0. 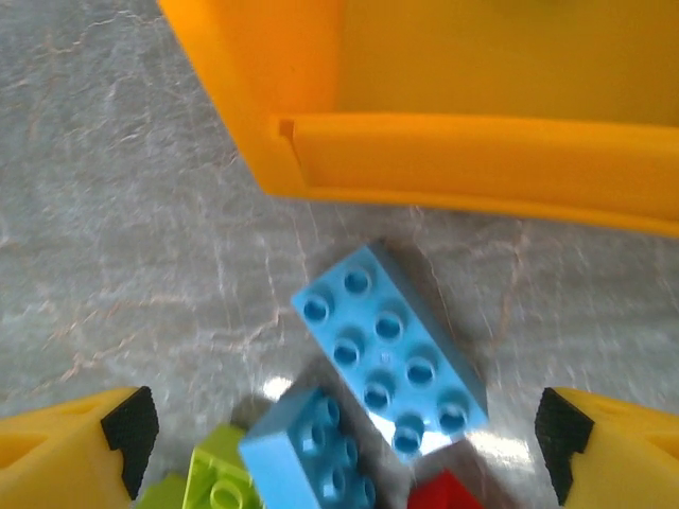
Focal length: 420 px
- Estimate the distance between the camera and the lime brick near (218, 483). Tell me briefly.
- It's about 14.9 centimetres away.
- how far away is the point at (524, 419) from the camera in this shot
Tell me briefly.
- I'd say 13.6 centimetres.
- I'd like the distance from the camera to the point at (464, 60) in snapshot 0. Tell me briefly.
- I'd say 12.4 centimetres.
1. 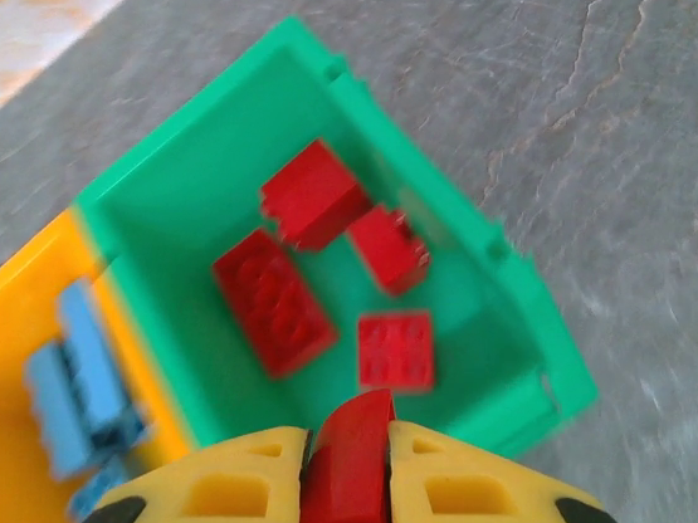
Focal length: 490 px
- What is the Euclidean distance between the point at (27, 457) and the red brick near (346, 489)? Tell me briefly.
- They're about 24.3 centimetres apart.
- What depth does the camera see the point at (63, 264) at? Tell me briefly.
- Depth: 21.5 centimetres.
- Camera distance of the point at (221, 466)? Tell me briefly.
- It's about 7.2 centimetres away.
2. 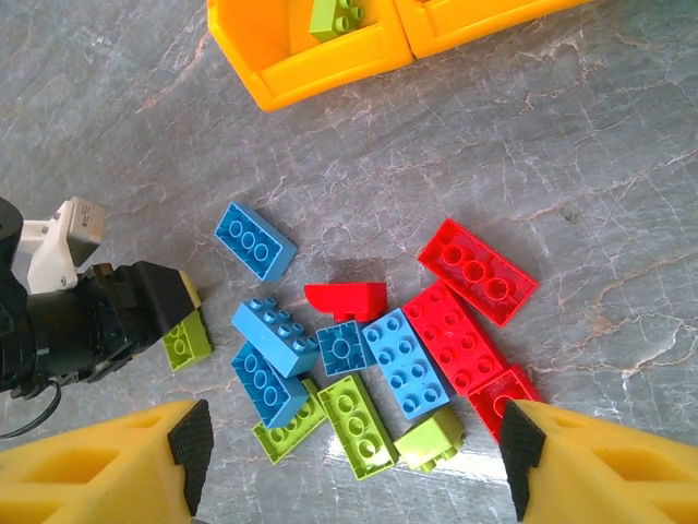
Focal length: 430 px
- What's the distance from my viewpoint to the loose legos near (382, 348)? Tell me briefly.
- Approximately 27.4 centimetres.
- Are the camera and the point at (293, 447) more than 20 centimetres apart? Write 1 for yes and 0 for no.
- 1
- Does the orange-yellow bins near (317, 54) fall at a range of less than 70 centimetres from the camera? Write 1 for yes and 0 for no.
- 1
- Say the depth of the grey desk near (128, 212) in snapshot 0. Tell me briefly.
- It's 17.0 centimetres away.
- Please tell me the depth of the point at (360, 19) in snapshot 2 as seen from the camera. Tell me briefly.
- Its depth is about 30.6 centimetres.
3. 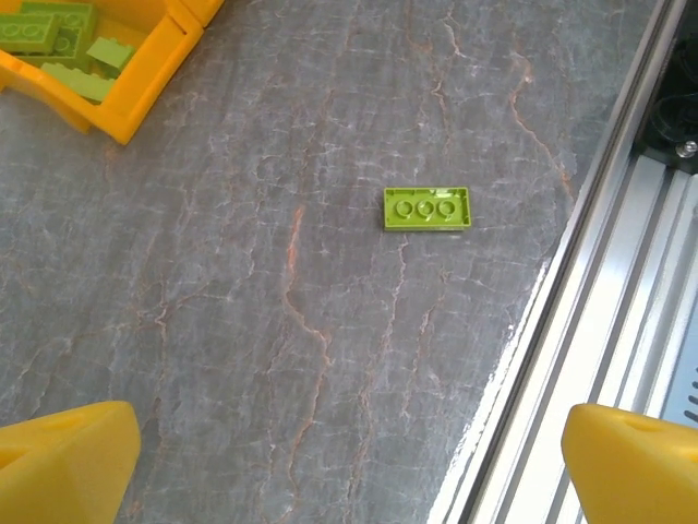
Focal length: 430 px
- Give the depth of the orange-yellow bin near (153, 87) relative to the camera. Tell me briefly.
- 33.2 centimetres or so.
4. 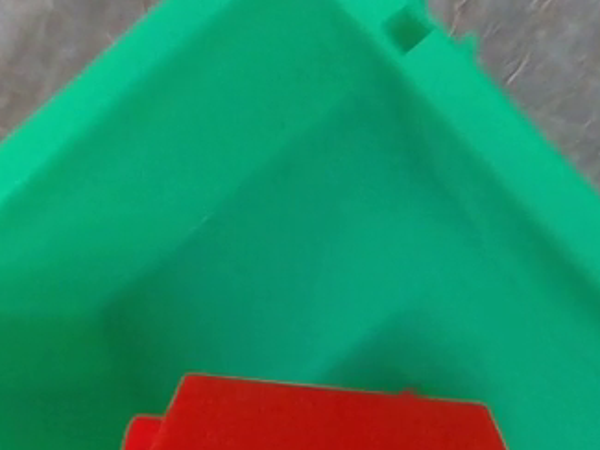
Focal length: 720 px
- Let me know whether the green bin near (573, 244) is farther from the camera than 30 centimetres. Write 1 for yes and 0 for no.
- 0
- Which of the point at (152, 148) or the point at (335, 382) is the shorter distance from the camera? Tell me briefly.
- The nearer one is the point at (152, 148).
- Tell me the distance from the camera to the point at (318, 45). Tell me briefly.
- Somewhere near 15.2 centimetres.
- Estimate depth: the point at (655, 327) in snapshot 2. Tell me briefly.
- Depth: 22.2 centimetres.
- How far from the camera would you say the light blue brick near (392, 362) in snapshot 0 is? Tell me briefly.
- 12.6 centimetres from the camera.
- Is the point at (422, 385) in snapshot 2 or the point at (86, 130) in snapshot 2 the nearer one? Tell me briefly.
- It's the point at (422, 385) in snapshot 2.
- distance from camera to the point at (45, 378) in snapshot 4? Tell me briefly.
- The point at (45, 378) in snapshot 4 sits about 16.5 centimetres away.
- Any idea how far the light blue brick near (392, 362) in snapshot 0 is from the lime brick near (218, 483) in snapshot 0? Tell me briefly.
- About 8.2 centimetres, straight-line.
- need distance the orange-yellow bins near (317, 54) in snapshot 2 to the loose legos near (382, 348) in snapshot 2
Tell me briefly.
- approx 19.5 centimetres
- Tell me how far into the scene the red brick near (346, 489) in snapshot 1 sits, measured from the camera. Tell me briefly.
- I'd estimate 6.6 centimetres.
